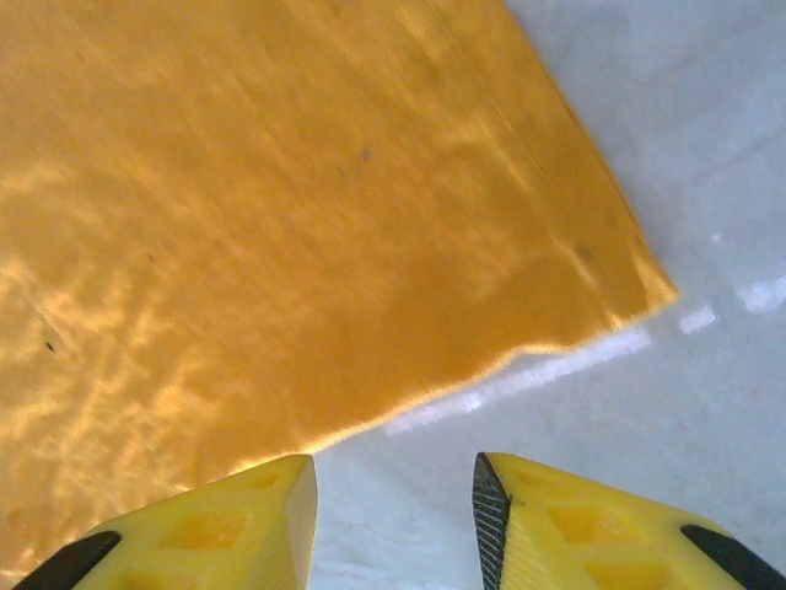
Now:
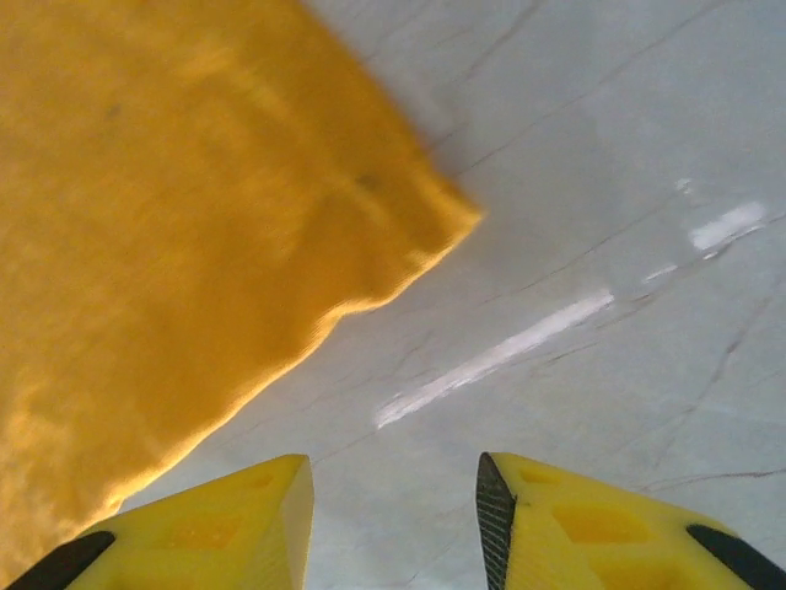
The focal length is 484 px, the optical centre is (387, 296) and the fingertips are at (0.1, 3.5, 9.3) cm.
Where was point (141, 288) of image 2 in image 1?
[335, 299]
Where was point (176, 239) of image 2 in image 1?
[384, 265]
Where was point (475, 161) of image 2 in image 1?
[685, 251]
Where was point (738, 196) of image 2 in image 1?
out of view
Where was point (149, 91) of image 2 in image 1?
[406, 144]
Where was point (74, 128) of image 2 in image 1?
[322, 161]
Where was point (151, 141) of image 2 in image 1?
[392, 184]
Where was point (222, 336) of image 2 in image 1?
[399, 351]
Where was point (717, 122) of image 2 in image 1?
out of view
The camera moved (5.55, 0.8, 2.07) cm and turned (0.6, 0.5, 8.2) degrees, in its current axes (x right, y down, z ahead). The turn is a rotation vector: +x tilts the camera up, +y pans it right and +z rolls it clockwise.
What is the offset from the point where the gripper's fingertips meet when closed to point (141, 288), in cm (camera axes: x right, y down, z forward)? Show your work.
Match in image 1: (335, 299)
Lens distortion: small
Without the rotation = (335, 299) rotated by (-0.6, -0.5, -8.2) degrees = (332, 312)
Shift in x = 332 - 141 = 191 px
Pixels from centre = 332 - 387 = -55 px
Depth = (focal length × move right - pixels from centre × move ahead) / shift = (484 × 5.55 - (-55) × 2.07) / 191 = (2686.2 - (-113.85)) / 191 = 2800.05 / 191 = 14.7 cm
Right of the camera = (x - centre x) × depth / focal length = (141 - 387) × 14.7 / 484 = -7.5 cm
Down from the camera = (y - centre y) × depth / focal length = (288 - 296) × 14.7 / 484 = -0.2 cm
From the fingertips = (right, down, depth) - fingertips = (-7.5, -0.2, 14.7) - (0.1, 3.5, 9.3) = (-7.6, -3.7, 5.4) cm
Would closing now pinch that exact spot? no
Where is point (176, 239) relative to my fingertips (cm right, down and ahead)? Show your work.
Match in image 1: (384, 265)
Lens distortion: small
Without the rotation = (384, 265) rotated by (-0.6, -0.5, -8.2) degrees = (376, 271)
Shift in x = 376 - 176 = 200 px
Pixels from centre = 376 - 387 = -11 px
Depth = (focal length × move right - pixels from centre × move ahead) / shift = (484 × 5.55 - (-11) × 2.07) / 200 = (2686.2 - (-22.77)) / 200 = 2708.97 / 200 = 13.5 cm
Right of the camera = (x - centre x) × depth / focal length = (176 - 387) × 13.5 / 484 = -5.9 cm
Down from the camera = (y - centre y) × depth / focal length = (239 - 296) × 13.5 / 484 = -1.6 cm
From the fingertips = (right, down, depth) - fingertips = (-5.9, -1.6, 13.5) - (0.1, 3.5, 9.3) = (-6.0, -5.1, 4.2) cm
Would closing now pinch that exact spot? no
